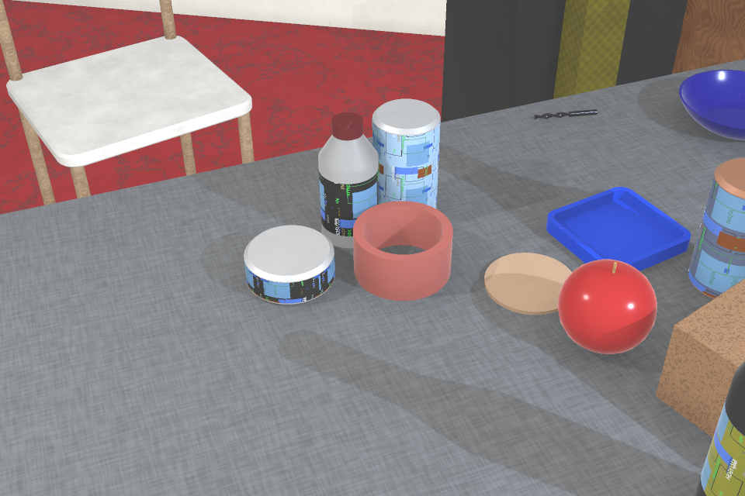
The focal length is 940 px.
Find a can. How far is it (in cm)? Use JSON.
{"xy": [407, 151], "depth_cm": 89.2}
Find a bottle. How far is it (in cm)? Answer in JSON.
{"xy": [346, 178], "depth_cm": 88.5}
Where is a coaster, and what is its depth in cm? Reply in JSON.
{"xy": [526, 283], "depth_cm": 88.6}
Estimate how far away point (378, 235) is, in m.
0.923
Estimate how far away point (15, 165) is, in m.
2.693
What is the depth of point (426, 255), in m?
0.850
